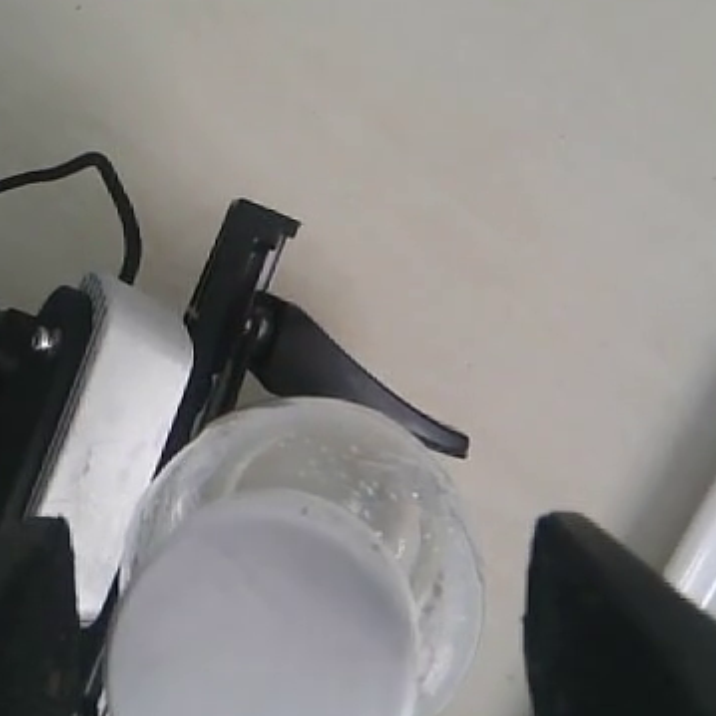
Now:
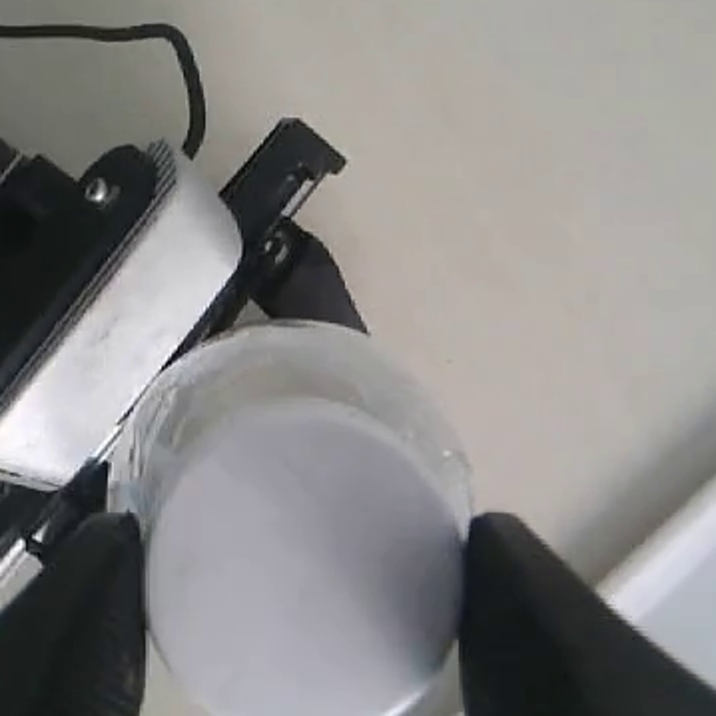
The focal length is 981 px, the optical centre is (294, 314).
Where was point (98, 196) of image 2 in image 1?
[43, 343]
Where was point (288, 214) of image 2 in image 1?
[261, 287]
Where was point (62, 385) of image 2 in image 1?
hidden
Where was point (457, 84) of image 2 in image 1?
[393, 105]
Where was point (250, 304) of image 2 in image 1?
[249, 378]
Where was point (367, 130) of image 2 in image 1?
[323, 175]
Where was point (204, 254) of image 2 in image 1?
[155, 365]
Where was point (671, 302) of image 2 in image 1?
[664, 244]
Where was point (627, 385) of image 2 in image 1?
[647, 338]
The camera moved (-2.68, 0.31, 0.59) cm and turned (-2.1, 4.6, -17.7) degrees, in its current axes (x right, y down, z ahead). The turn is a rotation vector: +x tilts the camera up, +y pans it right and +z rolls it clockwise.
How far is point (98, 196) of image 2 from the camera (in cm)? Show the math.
Same point in image 1: (43, 343)
Lens distortion: small
With the camera's turn undone = (43, 343) rotated by (2.1, -4.6, 17.7) degrees = (-33, 216)
Shift in x = -33 − 98 = -131 px
Pixels from centre = -33 − 294 = -327 px
Depth = (focal length × move right − pixels from centre × move ahead) / shift = (981 × (-2.68) − (-327) × 0.59) / (-131) = (-2629.08 − (-192.93)) / (-131) = -2436.15 / (-131) = 18.6 cm
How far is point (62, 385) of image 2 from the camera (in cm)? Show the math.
Same point in image 1: hidden, so can't triangulate
Depth ≈ 18.4 cm
